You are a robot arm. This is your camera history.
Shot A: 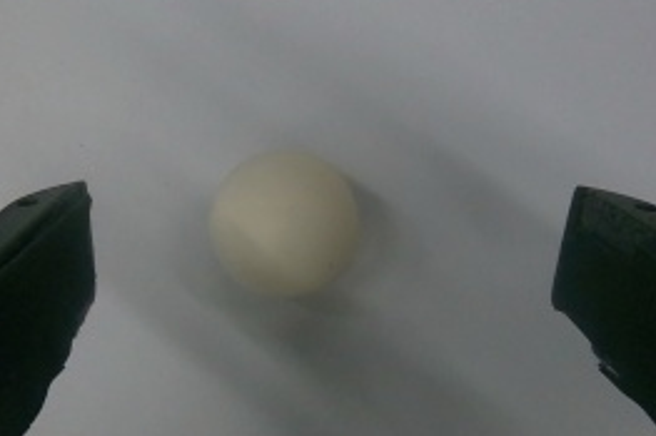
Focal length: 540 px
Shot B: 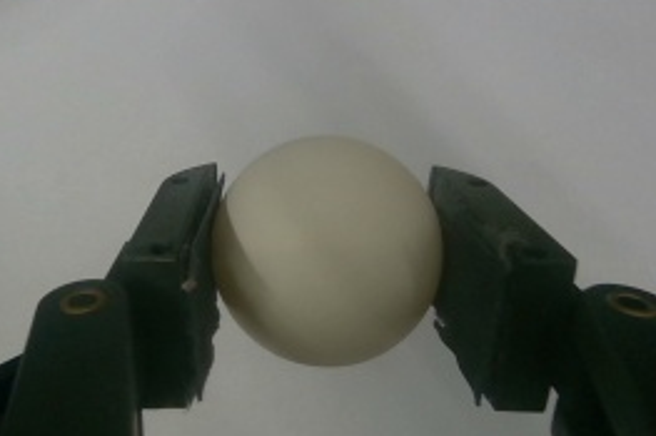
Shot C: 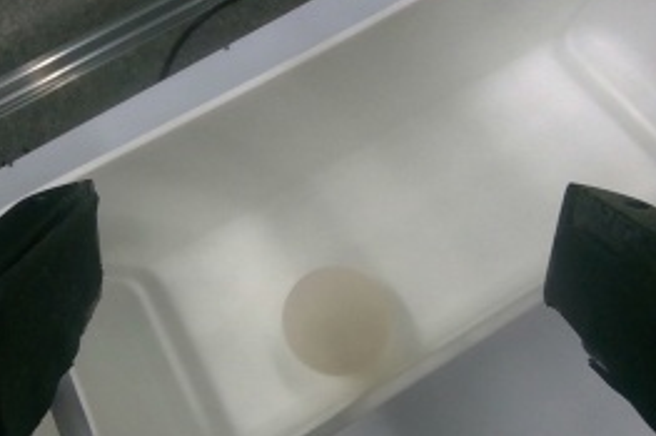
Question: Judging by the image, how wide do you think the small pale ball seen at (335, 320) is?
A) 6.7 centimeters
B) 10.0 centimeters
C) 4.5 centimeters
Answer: C) 4.5 centimeters

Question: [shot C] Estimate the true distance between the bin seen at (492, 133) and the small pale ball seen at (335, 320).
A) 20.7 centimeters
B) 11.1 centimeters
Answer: B) 11.1 centimeters

